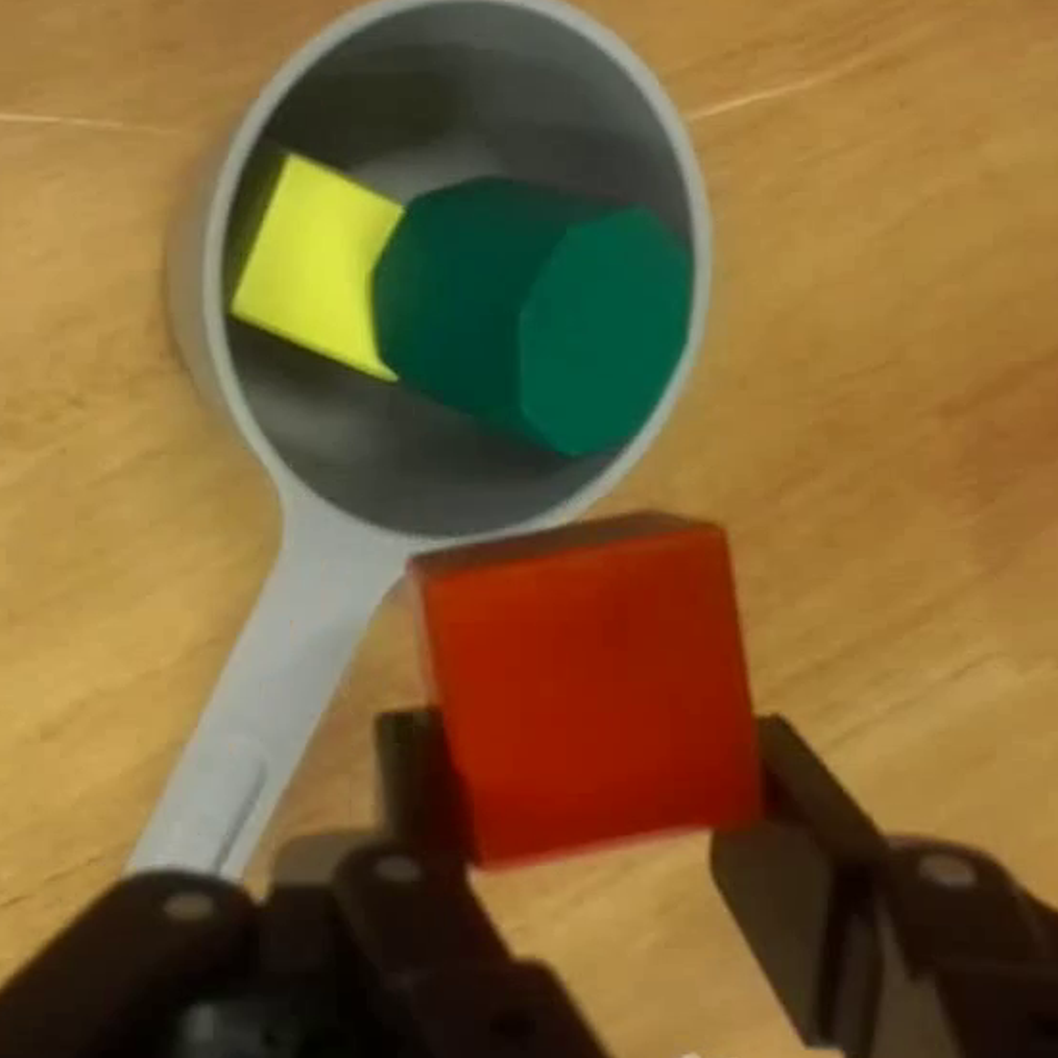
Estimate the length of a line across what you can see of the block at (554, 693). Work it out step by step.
Physical size: about 3.3 cm
Endpoints: (440, 713), (746, 660)
Size in pixels = sqrt((746 - 440)^2 + (713 - 660)^2) = 311 px
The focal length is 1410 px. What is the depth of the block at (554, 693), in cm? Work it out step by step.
Depth = focal length * physical size / size in pixels = 1410 * 3.3 / 311 = 15.0 cm
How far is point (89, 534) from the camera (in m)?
0.271
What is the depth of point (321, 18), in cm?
26.1
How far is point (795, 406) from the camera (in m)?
0.315
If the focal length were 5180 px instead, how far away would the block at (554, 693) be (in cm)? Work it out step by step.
Depth = focal length * physical size / size in pixels = 5180 * 3.3 / 311 = 55.0 cm
